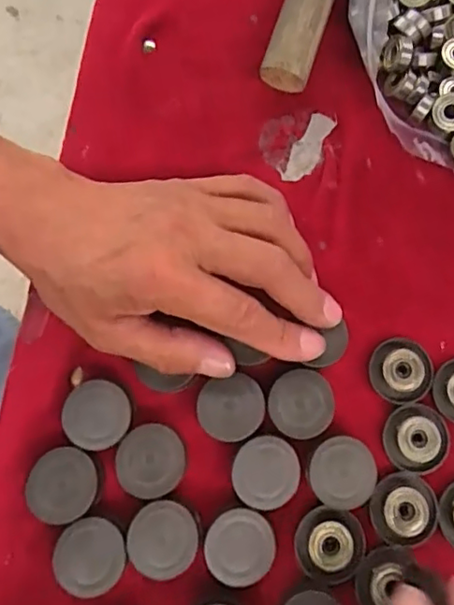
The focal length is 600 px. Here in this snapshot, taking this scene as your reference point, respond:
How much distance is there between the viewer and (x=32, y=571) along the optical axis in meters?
0.309

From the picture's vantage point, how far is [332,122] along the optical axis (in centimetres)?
34.0

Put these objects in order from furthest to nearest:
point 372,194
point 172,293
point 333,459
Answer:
point 372,194 → point 333,459 → point 172,293

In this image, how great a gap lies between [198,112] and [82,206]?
9.7 centimetres

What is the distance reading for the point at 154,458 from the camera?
308 millimetres

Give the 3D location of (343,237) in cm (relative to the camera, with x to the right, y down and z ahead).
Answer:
(6.6, -3.7, 33.0)

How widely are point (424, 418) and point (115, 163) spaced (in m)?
0.218

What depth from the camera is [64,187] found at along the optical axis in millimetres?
303

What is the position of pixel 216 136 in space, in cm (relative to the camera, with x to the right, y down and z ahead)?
(-0.6, -9.8, 33.9)

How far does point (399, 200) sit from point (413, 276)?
44 mm

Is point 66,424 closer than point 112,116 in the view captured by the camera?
Yes

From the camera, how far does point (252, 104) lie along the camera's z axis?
341 mm

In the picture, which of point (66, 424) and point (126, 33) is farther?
point (126, 33)

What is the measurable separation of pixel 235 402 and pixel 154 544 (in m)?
0.073

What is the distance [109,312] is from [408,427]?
0.517 feet

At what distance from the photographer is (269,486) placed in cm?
29.9

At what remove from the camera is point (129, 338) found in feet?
0.962

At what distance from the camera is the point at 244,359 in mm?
304

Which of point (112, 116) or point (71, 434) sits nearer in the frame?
point (71, 434)

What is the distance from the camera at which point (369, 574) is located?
0.300m

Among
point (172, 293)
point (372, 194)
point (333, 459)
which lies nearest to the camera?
point (172, 293)

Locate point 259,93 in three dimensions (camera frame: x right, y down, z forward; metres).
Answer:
(0.019, -0.125, 0.342)

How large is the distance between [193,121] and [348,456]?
20.4cm
